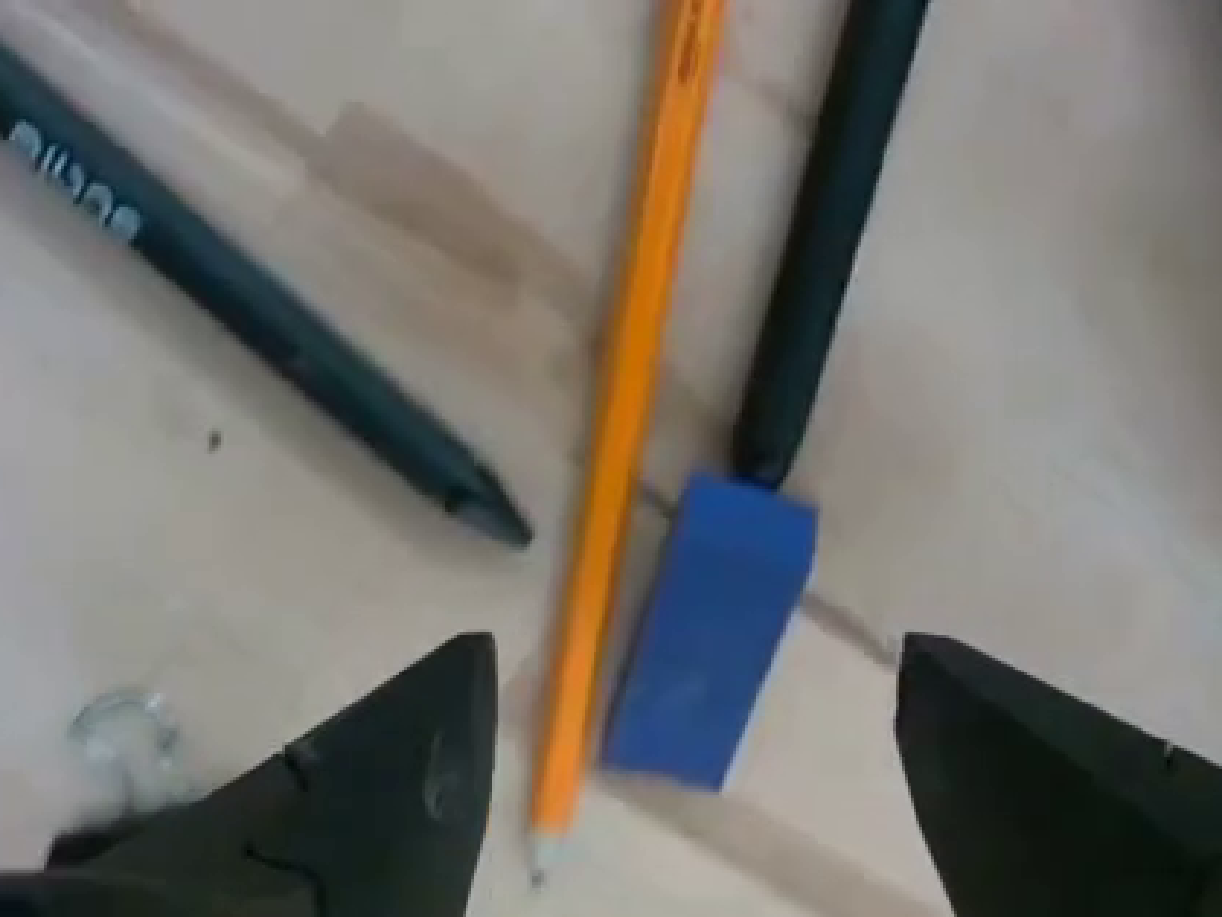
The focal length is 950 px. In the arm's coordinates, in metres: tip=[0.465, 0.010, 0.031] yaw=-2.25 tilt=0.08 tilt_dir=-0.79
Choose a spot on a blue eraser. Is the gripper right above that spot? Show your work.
Blue eraser: at (743, 534)
Going straight down, the gripper lands at: (696, 577)
Error right in the picture ~ 0.007 m
Error up in the picture ~ 0.007 m
Picture right, in the arm's axes = (cos(yaw), sin(yaw)) = (cos(-2.25), sin(-2.25)) = (-0.628, -0.778)
Picture up, in the arm's axes = (-sin(yaw), cos(yaw)) = (0.778, -0.628)
Move = error right * picture right + error up * picture up = 0.007 * (-0.628, -0.778) + 0.007 * (0.778, -0.628) = (0.001, -0.010) m
New position = tip + move = (0.465, 0.010) + (0.001, -0.010) = (0.466, 0.000) m
Distance to move = sqrt(0.001**2 + (-0.010)**2) = 0.010 m
Lined up (within 0.02 m)? 0.010 < 0.02, so yes
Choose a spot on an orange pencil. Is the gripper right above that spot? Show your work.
Orange pencil: at (635, 330)
Going straight down, the gripper lands at: (696, 577)
Error right in the picture ~ -0.010 m
Error up in the picture ~ 0.037 m
Picture right, in the arm's axes = (cos(yaw), sin(yaw)) = (cos(-2.25), sin(-2.25)) = (-0.628, -0.778)
Picture up, in the arm's axes = (-sin(yaw), cos(yaw)) = (0.778, -0.628)
Move = error right * picture right + error up * picture up = -0.010 * (-0.628, -0.778) + 0.037 * (0.778, -0.628) = (0.035, -0.015) m
New position = tip + move = (0.465, 0.010) + (0.035, -0.015) = (0.500, -0.005) m
Distance to move = sqrt(0.035**2 + (-0.015)**2) = 0.038 m
Lined up (within 0.02 m)? 0.038 >= 0.02, so no
